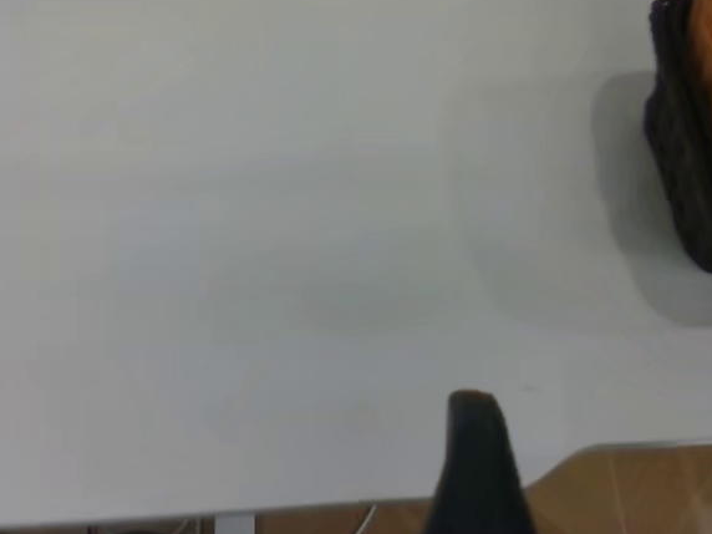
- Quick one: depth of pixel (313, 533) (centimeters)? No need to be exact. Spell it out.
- one hundred twelve centimetres
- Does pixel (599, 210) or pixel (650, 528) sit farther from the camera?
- pixel (650, 528)
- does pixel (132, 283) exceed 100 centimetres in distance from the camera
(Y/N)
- N
